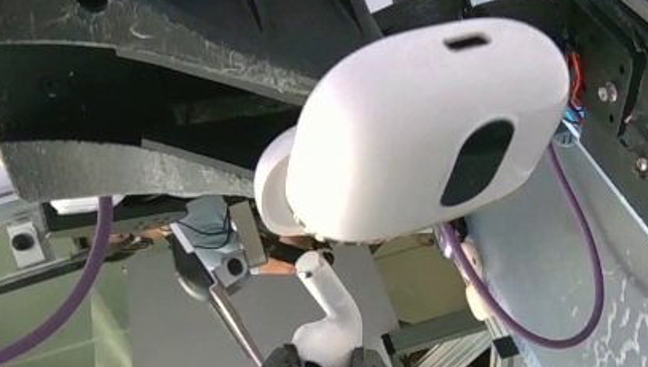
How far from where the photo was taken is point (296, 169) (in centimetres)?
11.9

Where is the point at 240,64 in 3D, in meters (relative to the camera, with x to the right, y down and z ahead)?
(-0.019, -0.026, 0.157)

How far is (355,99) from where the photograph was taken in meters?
0.107

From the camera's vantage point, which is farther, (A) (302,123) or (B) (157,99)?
(B) (157,99)

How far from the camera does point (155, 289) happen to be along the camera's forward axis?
2.941 m

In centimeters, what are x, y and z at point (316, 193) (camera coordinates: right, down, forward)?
(-0.1, 0.2, 11.6)

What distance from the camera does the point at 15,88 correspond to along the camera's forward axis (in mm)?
202

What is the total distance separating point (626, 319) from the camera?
0.549 m

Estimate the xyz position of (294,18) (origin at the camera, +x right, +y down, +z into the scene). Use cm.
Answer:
(-0.7, -4.0, 17.8)

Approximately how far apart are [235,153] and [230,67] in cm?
2.7

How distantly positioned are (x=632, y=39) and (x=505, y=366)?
0.535 m

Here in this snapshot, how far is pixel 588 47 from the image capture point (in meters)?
0.496

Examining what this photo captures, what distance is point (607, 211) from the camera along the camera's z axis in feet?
1.773

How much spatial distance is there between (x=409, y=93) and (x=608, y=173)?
1.504 feet

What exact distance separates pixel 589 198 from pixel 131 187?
45.5 cm

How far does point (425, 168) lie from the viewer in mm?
114

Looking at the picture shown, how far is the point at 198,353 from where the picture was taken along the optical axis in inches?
106.93

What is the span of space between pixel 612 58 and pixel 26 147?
39.6cm
